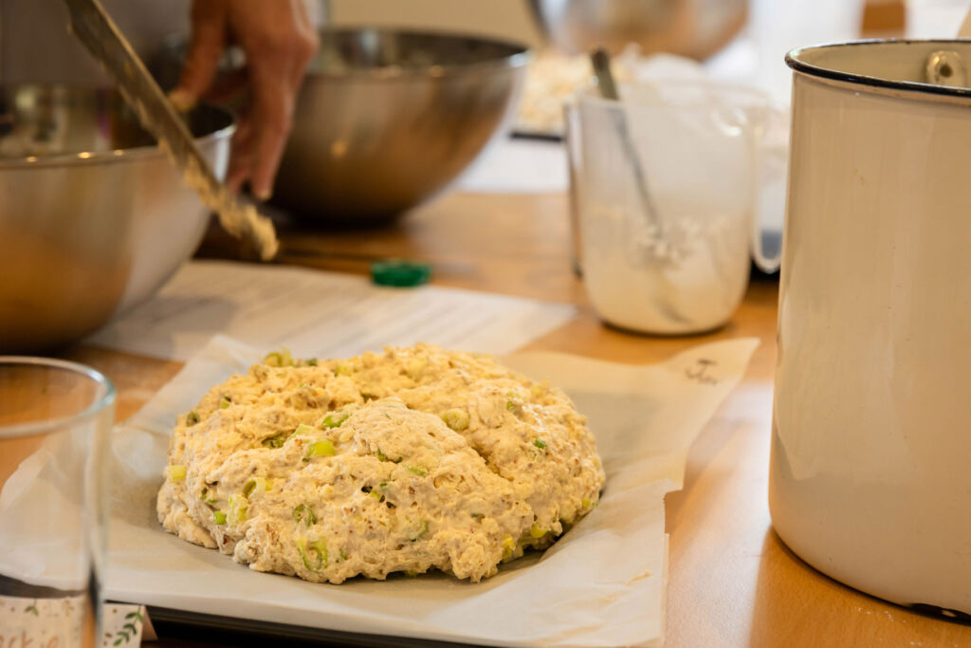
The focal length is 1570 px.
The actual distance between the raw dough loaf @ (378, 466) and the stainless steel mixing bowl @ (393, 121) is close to 50 centimeters.
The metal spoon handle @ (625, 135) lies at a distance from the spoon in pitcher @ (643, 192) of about 4 centimeters.
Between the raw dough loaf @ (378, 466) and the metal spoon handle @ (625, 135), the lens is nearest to the raw dough loaf.
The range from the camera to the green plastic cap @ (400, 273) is 114 centimeters.
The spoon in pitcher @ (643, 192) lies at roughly 101 centimeters from the camera.
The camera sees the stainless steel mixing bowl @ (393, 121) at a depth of 118 centimeters.
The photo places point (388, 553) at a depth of 72 centimeters.
